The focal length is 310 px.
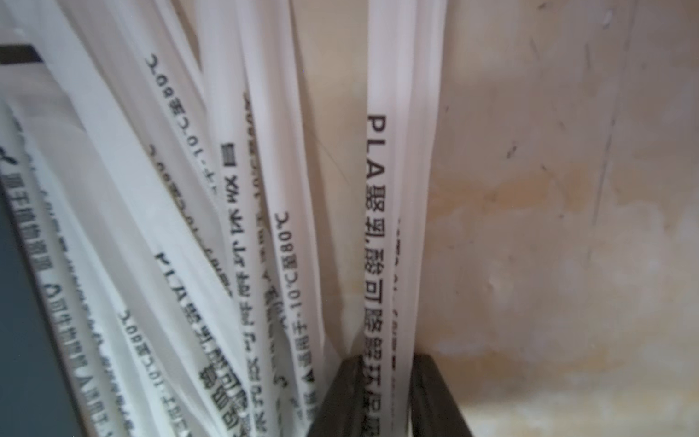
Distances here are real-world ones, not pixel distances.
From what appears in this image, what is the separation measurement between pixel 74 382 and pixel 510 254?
14.2 cm

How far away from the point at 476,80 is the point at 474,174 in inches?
0.87

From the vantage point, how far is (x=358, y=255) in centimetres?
9.0

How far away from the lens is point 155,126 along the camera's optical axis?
0.088m

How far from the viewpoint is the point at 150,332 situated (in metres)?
0.100

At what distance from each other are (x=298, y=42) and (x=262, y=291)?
64mm

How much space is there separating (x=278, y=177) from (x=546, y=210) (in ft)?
0.237

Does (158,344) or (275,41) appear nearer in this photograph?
(275,41)

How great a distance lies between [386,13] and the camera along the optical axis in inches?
2.87

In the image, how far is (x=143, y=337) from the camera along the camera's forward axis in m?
0.100

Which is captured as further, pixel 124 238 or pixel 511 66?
pixel 124 238

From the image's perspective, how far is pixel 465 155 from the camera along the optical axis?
0.258ft

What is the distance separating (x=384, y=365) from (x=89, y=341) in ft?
0.305

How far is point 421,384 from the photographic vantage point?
84mm

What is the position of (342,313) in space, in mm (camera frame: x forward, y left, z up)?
(95, 1, -27)

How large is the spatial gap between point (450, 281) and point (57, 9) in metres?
0.121

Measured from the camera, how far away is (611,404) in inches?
3.47

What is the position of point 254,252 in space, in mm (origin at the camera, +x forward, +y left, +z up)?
(90, 26, -9)

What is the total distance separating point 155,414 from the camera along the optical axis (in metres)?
0.109

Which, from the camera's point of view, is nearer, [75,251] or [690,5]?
[690,5]

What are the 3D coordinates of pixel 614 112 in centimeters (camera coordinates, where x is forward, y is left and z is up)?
(7.0, -6.6, 2.5)
